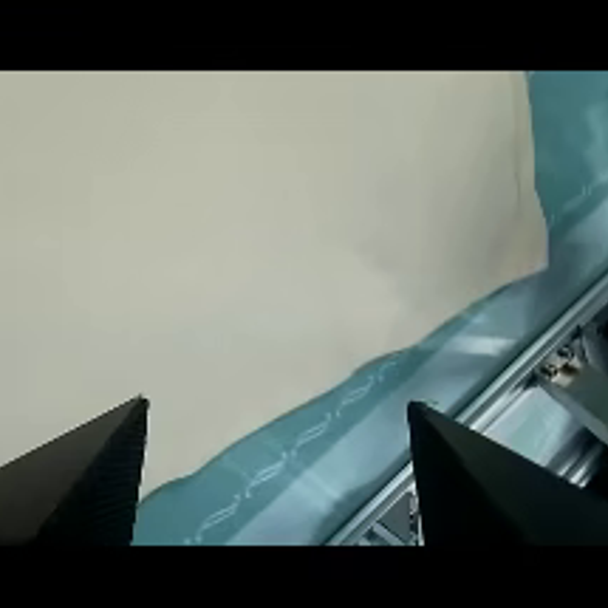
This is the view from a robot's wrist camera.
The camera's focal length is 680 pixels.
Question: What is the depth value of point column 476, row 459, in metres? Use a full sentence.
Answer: Relative to the camera, point column 476, row 459 sits at a depth of 0.093 metres.

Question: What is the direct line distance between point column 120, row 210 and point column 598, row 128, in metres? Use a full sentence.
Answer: As the crow flies, point column 120, row 210 to point column 598, row 128 is 0.340 metres.

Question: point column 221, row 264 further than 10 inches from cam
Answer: yep

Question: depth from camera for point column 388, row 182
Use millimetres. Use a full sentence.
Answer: The distance from the camera to point column 388, row 182 is 384 millimetres.

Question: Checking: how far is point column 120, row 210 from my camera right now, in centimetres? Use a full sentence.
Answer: The camera sees point column 120, row 210 at a depth of 30.2 centimetres.

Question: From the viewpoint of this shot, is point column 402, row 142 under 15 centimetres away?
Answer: nope

